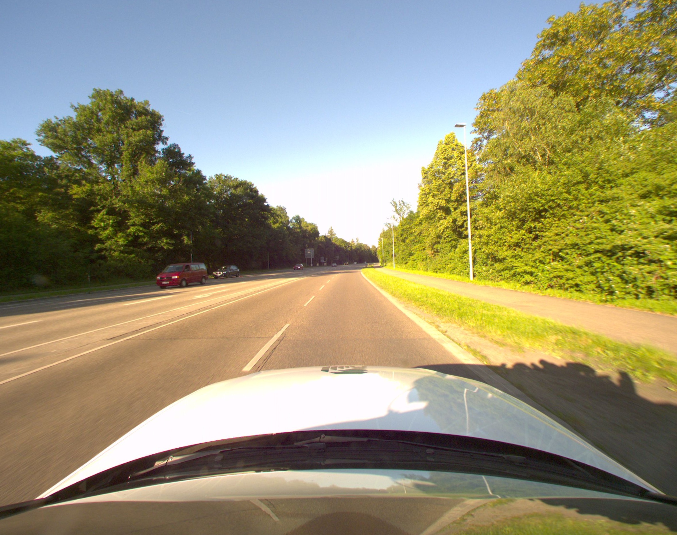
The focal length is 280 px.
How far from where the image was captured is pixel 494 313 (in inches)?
297

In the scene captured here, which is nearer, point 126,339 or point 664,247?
point 126,339

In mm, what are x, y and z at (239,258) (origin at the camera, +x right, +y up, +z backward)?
(-21280, 1952, -60049)

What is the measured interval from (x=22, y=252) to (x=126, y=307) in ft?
62.7

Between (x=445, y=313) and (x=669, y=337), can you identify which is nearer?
(x=669, y=337)

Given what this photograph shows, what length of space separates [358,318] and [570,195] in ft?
35.2

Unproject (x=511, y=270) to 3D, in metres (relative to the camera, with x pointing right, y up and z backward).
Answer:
(8.37, -0.15, -13.39)

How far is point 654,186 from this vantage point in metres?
9.11

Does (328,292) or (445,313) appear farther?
(328,292)

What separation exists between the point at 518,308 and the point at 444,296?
3474 millimetres

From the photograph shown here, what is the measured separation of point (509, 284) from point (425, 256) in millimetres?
24103

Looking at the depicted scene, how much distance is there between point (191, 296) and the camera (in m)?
14.0

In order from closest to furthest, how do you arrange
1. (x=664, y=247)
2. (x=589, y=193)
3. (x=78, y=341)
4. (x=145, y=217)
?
(x=78, y=341), (x=664, y=247), (x=589, y=193), (x=145, y=217)

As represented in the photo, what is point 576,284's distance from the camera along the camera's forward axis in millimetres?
10223

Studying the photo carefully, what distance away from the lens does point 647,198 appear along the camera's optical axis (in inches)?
382

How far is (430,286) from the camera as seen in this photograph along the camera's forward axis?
1737 cm

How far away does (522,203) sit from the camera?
40.5ft

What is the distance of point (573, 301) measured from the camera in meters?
9.06

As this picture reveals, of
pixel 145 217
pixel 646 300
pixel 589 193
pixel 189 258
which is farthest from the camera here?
pixel 189 258

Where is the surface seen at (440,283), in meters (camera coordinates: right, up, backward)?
(6.66, -1.03, -18.22)

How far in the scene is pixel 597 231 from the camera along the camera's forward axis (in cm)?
927

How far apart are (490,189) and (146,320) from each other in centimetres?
1844

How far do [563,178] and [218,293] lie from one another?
55.5 feet
